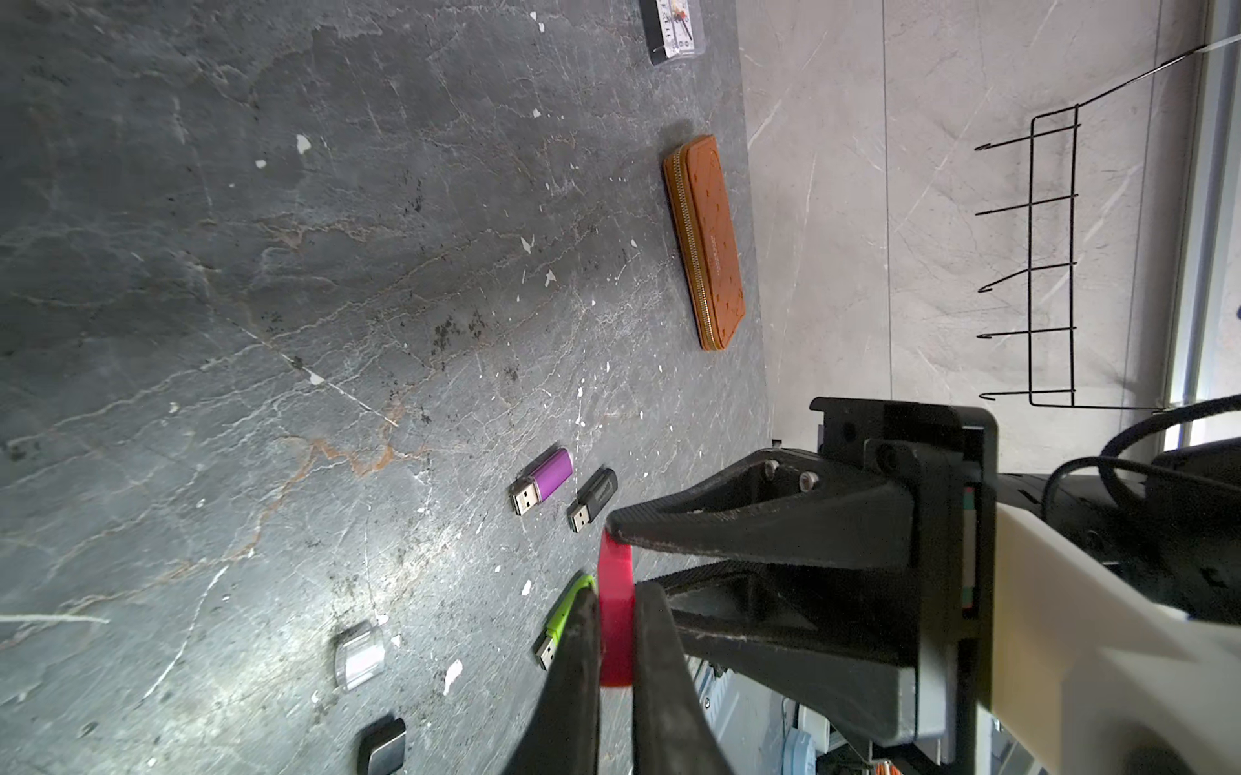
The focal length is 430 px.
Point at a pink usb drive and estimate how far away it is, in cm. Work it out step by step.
Location: (532, 491)
Edge pixels: (513, 505), (570, 458)
Apparent size = sqrt((570 - 513)**2 + (505 - 458)**2) = 74 px
True size ~ 4.4 cm
Depth = focal length * true size / apparent size = 430 * 4.4 / 74 = 25.6 cm
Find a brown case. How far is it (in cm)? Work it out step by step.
Location: (691, 168)
Edge pixels: (687, 143), (728, 342)
Apparent size = sqrt((728 - 687)**2 + (342 - 143)**2) = 203 px
True size ~ 18.9 cm
Depth = focal length * true size / apparent size = 430 * 18.9 / 203 = 40.0 cm
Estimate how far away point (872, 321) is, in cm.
68.3
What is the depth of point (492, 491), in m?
0.224
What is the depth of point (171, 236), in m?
0.124
